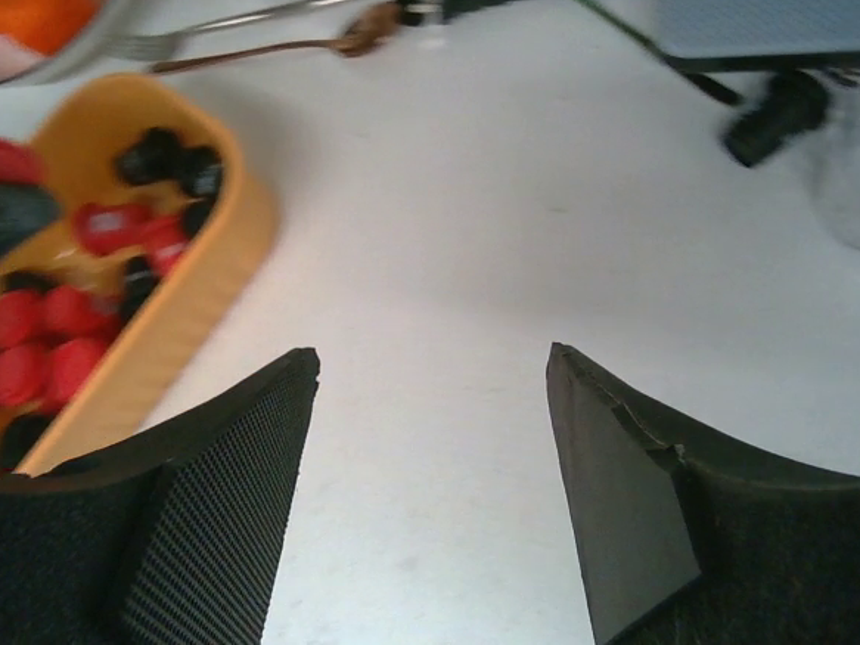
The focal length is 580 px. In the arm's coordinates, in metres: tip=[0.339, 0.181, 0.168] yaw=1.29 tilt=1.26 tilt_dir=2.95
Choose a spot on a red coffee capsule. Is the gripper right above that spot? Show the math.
Red coffee capsule: pixel (12, 316)
Spot straight below the gripper: (511, 440)
Gap right in the picture ≈ -0.283 m
Gap up in the picture ≈ 0.075 m
Picture right, in the arm's axes = (cos(yaw), sin(yaw)) = (cos(1.29), sin(1.29)) = (0.277, 0.961)
Picture up, in the arm's axes = (-sin(yaw), cos(yaw)) = (-0.961, 0.277)
Move = gap right × picture right + gap up × picture up = -0.283 × (0.277, 0.961) + 0.075 × (-0.961, 0.277) = (-0.150, -0.251) m
Target = tip + move = (0.339, 0.181) + (-0.150, -0.251) = (0.189, -0.070) m
Length of the move = √((-0.150)² + (-0.251)²) = 0.292 m
Lined up (within 0.02 m)? 0.292 ≥ 0.02, so no
